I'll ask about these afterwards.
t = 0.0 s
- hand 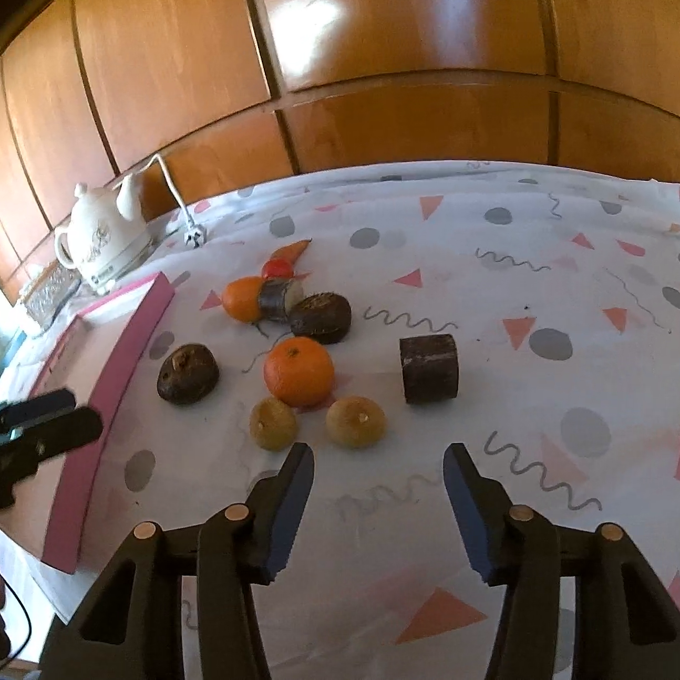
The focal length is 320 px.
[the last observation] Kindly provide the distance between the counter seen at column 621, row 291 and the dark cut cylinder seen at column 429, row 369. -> 20 cm
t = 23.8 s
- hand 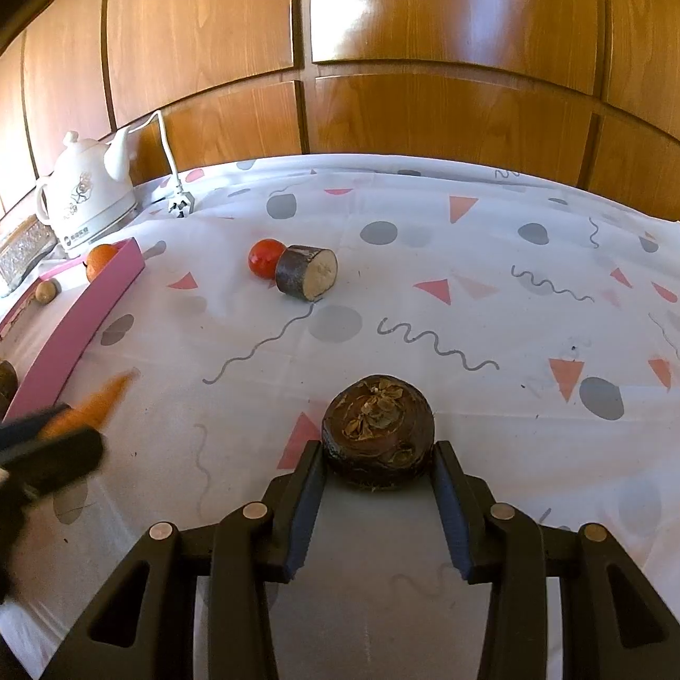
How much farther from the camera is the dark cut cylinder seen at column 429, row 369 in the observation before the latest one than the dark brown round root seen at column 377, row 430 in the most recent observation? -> 4 cm
